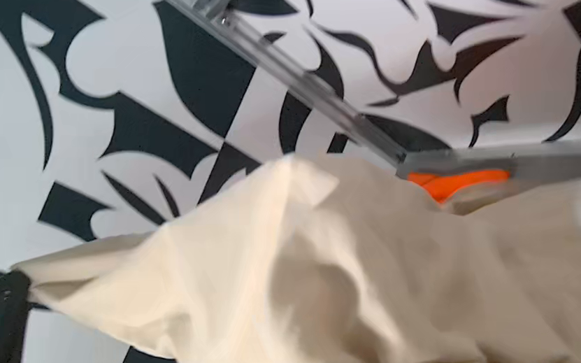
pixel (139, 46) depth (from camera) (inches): 31.1
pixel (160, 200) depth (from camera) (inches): 31.2
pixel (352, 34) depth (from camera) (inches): 26.4
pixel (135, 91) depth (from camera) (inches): 30.9
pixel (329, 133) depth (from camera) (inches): 35.6
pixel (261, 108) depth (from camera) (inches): 33.6
